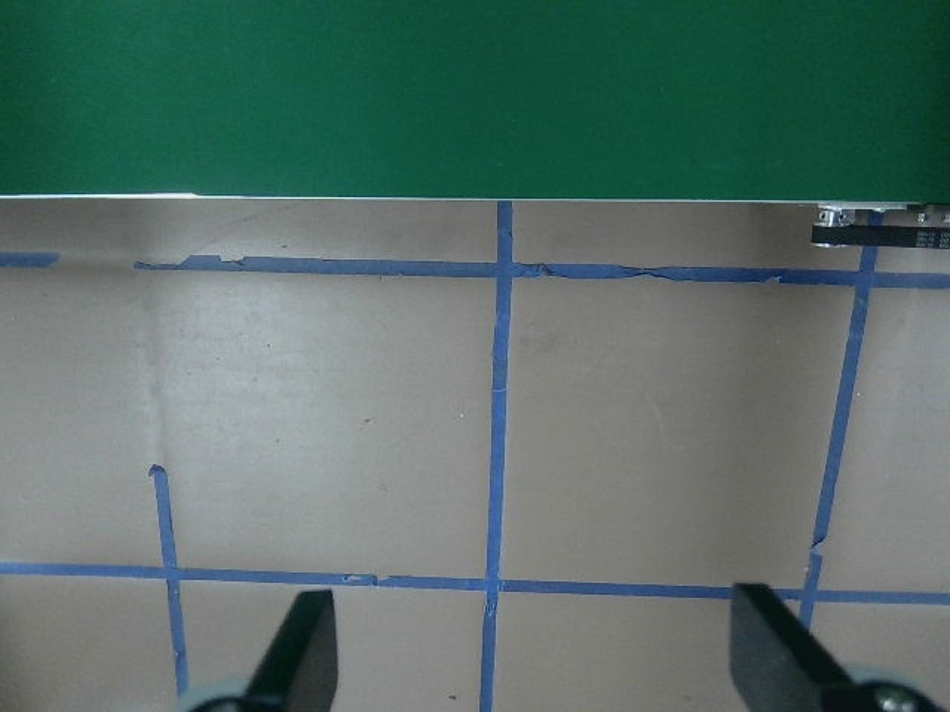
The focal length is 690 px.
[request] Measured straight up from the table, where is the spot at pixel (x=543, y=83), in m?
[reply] 0.070 metres
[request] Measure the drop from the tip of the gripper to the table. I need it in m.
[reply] 0.313 metres
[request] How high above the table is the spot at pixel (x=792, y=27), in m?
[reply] 0.068 metres
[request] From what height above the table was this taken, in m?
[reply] 0.452 metres
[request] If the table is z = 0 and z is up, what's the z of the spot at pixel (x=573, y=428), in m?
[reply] 0.000 metres
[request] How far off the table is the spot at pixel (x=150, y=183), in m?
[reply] 0.072 metres
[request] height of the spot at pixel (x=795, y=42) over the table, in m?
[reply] 0.068 metres
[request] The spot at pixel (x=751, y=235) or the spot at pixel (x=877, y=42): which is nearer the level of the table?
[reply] the spot at pixel (x=751, y=235)
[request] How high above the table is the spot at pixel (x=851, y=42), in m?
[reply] 0.068 metres
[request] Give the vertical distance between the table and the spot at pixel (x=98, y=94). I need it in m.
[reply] 0.070 metres
